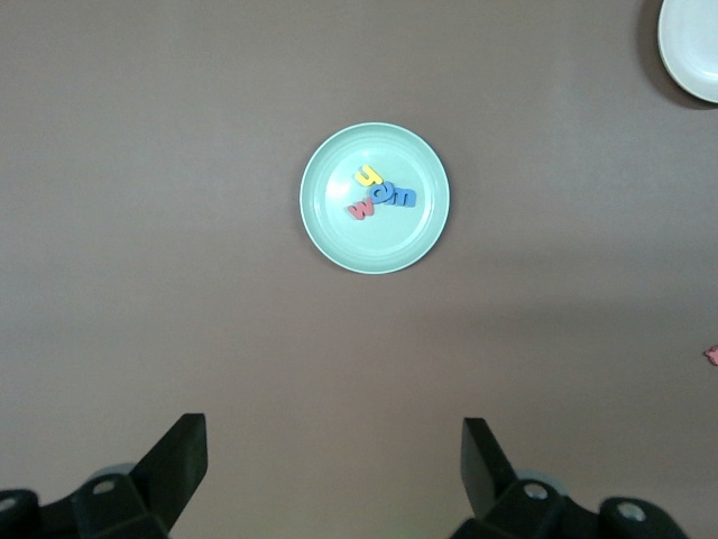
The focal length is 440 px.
Determine whether the green plate is narrower than 500mm. Answer in JSON.
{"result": true}
Let me know the depth of the green plate. (in mm) Answer in JSON.
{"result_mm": 606}
